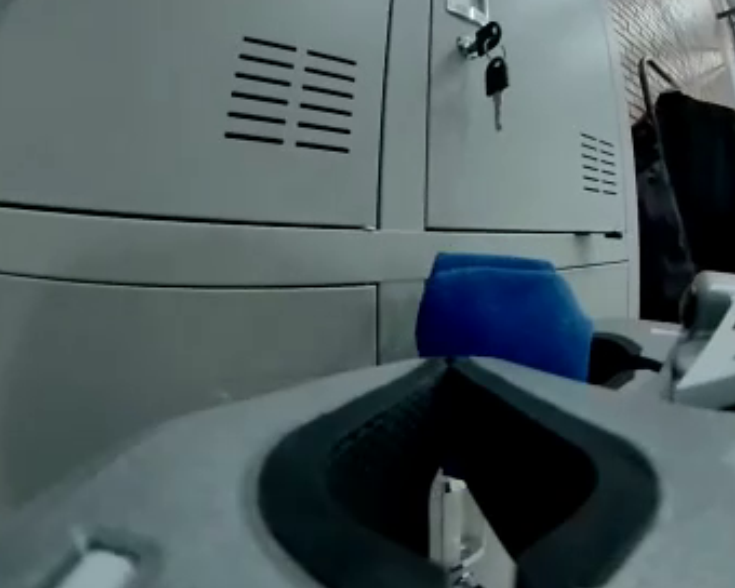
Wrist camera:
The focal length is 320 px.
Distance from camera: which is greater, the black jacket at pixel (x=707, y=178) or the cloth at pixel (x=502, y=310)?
The black jacket lies farther out.
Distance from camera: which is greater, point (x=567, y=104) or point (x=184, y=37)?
Point (x=567, y=104) lies farther out.
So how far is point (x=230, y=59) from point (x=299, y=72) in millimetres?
My estimate is 38 millimeters.
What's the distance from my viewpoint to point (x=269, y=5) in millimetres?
About 142 millimeters from the camera.
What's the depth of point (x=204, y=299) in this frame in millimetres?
About 162 millimeters from the camera.
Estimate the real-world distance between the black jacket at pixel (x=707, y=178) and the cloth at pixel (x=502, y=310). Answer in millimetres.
approx 1069 millimeters
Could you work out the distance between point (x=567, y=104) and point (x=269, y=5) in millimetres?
roughly 264 millimeters
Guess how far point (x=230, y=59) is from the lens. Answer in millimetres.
Around 144 millimeters.
